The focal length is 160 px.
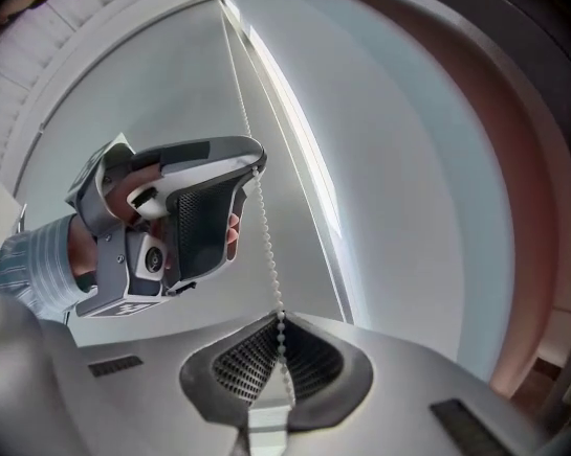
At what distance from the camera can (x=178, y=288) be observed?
11.5cm

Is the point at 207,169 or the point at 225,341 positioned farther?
the point at 207,169

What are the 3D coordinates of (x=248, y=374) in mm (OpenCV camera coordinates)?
(-20, 81, 67)

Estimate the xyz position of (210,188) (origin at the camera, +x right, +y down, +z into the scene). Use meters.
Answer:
(-0.060, -0.031, 0.116)

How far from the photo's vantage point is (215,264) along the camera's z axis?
0.399ft

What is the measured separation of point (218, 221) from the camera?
125mm

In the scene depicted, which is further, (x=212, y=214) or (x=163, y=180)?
(x=212, y=214)

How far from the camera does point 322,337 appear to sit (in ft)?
0.230

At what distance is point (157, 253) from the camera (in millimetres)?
94

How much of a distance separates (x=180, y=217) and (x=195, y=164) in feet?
0.162

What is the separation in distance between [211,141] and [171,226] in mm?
75

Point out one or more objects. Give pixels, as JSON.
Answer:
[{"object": "bead chain", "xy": [268, 246]}]

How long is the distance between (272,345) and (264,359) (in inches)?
0.42

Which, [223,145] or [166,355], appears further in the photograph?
[223,145]

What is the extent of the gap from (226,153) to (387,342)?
0.142 meters

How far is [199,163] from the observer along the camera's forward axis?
0.090 metres

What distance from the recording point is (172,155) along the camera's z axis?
0.287 feet

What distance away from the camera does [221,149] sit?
9.6 cm
